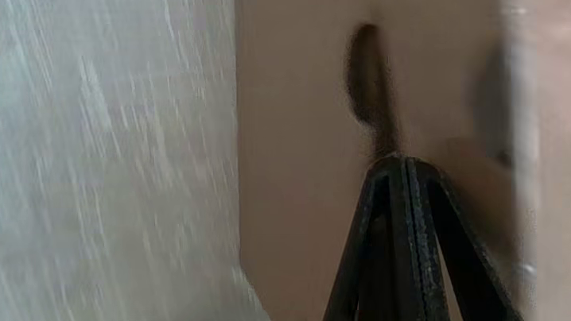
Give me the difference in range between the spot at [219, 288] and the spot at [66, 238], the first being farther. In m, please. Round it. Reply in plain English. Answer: From the camera, the spot at [219, 288] is more distant than the spot at [66, 238] by 0.05 metres.
